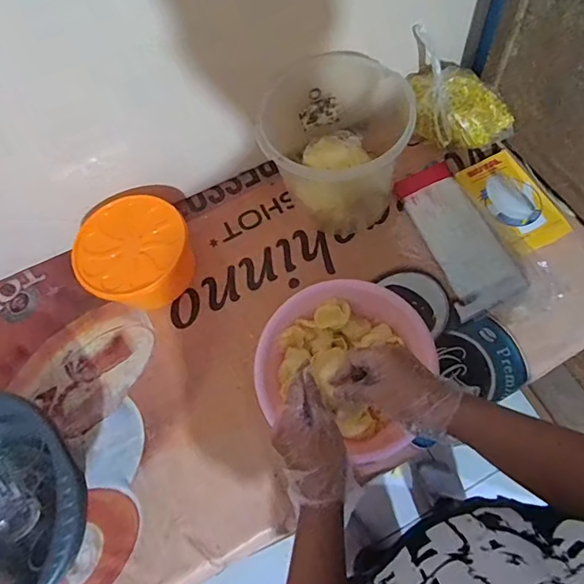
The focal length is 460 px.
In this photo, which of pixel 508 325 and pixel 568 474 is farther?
pixel 508 325

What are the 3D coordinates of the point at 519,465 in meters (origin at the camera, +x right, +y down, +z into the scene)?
(0.216, 0.162, 0.443)

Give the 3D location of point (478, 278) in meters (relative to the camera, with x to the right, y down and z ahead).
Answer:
(0.337, -0.026, 0.813)

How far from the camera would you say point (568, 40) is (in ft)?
2.19

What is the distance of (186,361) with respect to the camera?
33.16 inches

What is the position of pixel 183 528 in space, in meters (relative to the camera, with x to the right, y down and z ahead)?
(-0.161, 0.354, 0.750)

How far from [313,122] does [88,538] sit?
788 millimetres

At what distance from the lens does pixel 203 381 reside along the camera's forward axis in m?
0.82

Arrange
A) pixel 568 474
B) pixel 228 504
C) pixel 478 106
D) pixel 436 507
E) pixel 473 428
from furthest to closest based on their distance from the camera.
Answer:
pixel 436 507 > pixel 478 106 > pixel 228 504 > pixel 473 428 > pixel 568 474

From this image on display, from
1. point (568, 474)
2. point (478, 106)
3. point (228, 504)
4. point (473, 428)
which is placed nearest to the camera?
point (568, 474)

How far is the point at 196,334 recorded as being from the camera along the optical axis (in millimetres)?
857

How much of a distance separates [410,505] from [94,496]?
933 millimetres

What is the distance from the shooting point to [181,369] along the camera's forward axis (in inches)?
33.04

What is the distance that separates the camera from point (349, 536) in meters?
1.34

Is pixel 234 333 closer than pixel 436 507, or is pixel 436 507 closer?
pixel 234 333

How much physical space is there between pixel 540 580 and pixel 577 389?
3.298 feet

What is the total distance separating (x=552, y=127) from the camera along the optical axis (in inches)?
30.69

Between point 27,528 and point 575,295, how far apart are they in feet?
3.02

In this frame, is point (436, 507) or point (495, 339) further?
point (436, 507)

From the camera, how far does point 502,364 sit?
76.7 centimetres

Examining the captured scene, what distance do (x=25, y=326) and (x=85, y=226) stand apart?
0.770 ft

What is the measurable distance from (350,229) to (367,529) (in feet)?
3.00

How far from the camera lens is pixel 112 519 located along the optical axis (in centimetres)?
76.2
